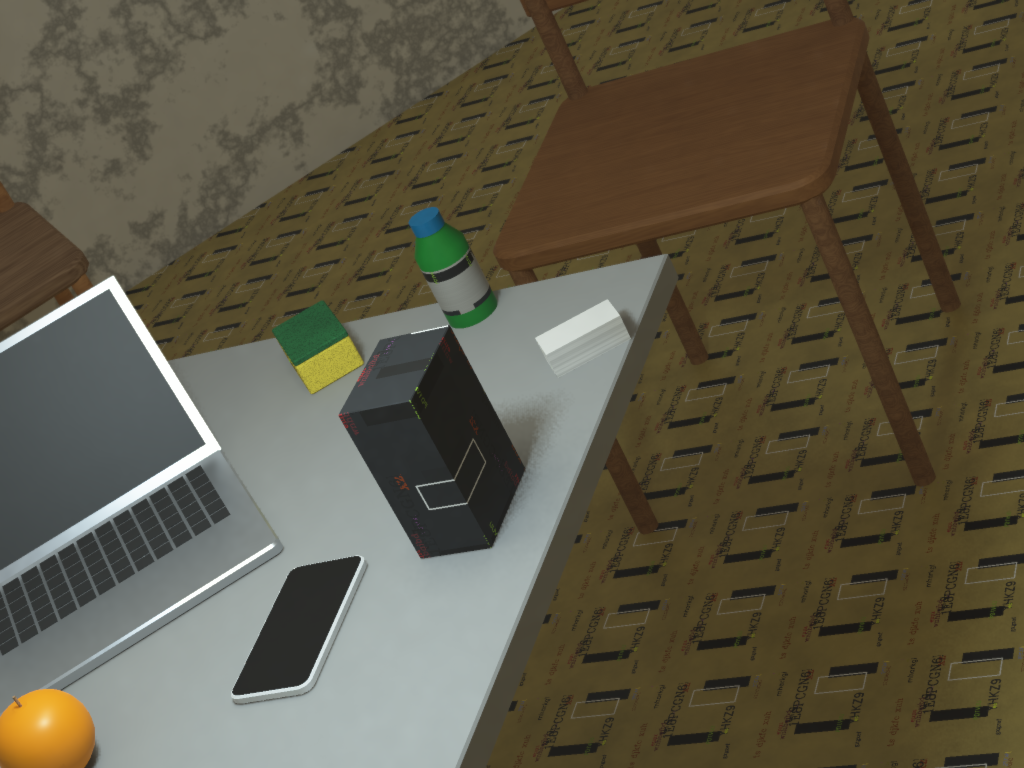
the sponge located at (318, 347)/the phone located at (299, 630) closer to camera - The phone
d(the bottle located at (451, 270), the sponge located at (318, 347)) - 0.5 ft
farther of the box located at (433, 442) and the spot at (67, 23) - The spot at (67, 23)
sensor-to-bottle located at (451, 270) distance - 6.1 ft
